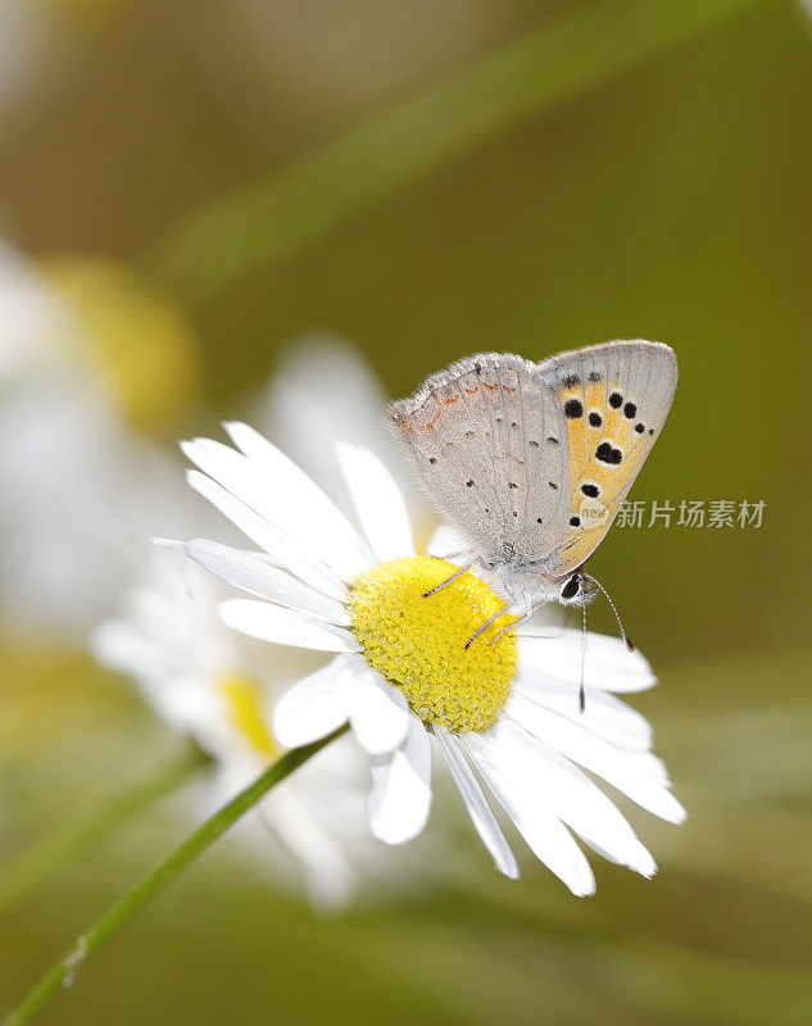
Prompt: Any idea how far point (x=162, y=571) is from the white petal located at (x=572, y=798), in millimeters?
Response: It comes to 53 millimeters.

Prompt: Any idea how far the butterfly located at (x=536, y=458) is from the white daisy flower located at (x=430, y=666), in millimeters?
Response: It comes to 15 millimeters.

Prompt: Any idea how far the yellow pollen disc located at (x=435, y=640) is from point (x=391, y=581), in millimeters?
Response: It comes to 5 millimeters.

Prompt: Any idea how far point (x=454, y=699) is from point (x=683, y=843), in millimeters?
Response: It comes to 60 millimeters.

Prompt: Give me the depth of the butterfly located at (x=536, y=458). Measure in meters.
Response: Maybe 0.110 meters.

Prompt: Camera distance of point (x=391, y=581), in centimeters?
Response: Depth: 10.9 centimeters.

